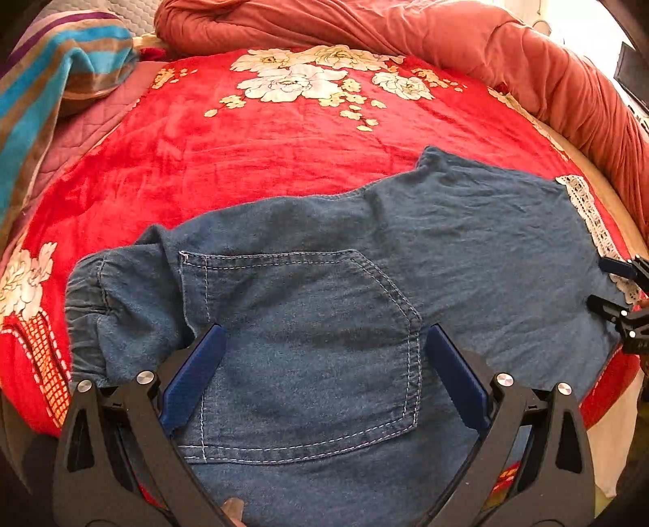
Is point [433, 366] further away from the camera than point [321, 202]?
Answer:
no
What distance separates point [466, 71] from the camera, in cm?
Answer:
approx. 40.4 cm
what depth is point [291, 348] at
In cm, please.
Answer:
approx. 10.6 cm
